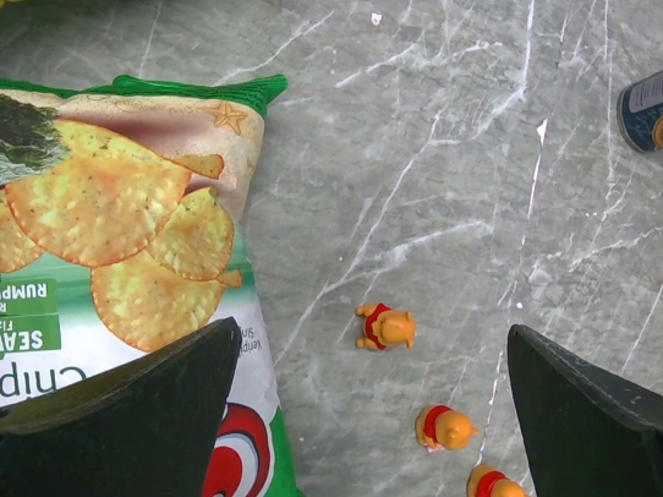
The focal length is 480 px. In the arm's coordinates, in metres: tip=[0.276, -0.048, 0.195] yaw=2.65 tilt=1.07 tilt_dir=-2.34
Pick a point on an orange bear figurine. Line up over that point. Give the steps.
Orange bear figurine: at (389, 327)
Spot straight below the gripper: (252, 330)
Error right in the image ≈ 0.076 m
Error up in the image ≈ 0.003 m
Image right, in the arm's axes = (cos(yaw), sin(yaw)) = (cos(2.65), sin(2.65)) = (-0.882, 0.472)
Image up, in the arm's axes = (-sin(yaw), cos(yaw)) = (-0.472, -0.882)
Move = error right × image right + error up × image up = 0.076 × (-0.882, 0.472) + 0.003 × (-0.472, -0.882) = (-0.068, 0.033) m
Target = tip + move = (0.276, -0.048) + (-0.068, 0.033) = (0.208, -0.015) m
Length of the move = √((-0.068)² + 0.033²) = 0.076 m
Lined up to begin with (within 0.02 m)? 0.076 ≥ 0.02, so no
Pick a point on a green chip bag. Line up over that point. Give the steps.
Green chip bag: at (126, 174)
Spot straight below the gripper: (252, 330)
Error right in the image ≈ -0.075 m
Error up in the image ≈ 0.066 m
Image right, in the arm's axes = (cos(yaw), sin(yaw)) = (cos(2.65), sin(2.65)) = (-0.882, 0.472)
Image up, in the arm's axes = (-sin(yaw), cos(yaw)) = (-0.472, -0.882)
Move = error right × image right + error up × image up = -0.075 × (-0.882, 0.472) + 0.066 × (-0.472, -0.882) = (0.035, -0.094) m
Target = tip + move = (0.276, -0.048) + (0.035, -0.094) = (0.311, -0.142) m
Length of the move = √(0.035² + (-0.094)²) = 0.100 m
Lined up to begin with (within 0.02 m)? 0.100 ≥ 0.02, so no
